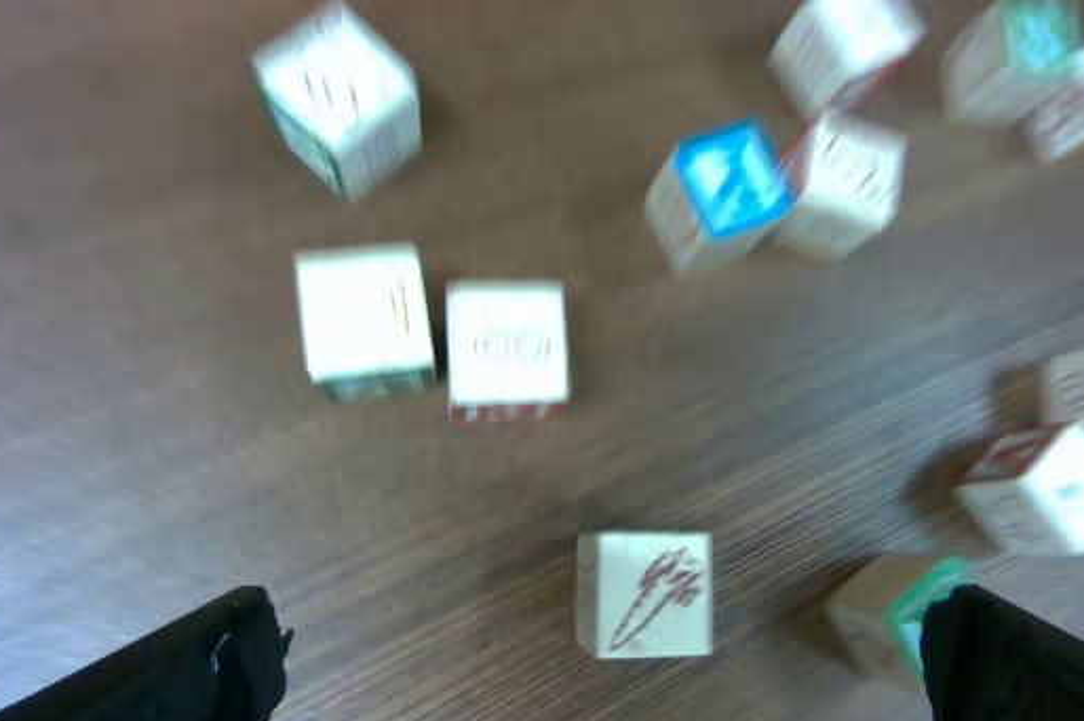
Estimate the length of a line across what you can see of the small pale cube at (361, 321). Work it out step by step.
Real size ≈ 3.1 cm
Opposite edges: (302, 328), (427, 314)
Size in pixels = √((427 − 302)² + (328 − 314)²) = 126 px
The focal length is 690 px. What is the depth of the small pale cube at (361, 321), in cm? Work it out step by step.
Distance from the camera = focal length × real size / size in pixels = 690 × 3.1 / 126 = 17.0 cm
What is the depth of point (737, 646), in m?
0.21
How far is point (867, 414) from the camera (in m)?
0.23
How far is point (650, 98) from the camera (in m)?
0.24
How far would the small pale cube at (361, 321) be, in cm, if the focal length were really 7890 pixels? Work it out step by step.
Distance from the camera = focal length × real size / size in pixels = 7890 × 3.1 / 126 = 194.1 cm
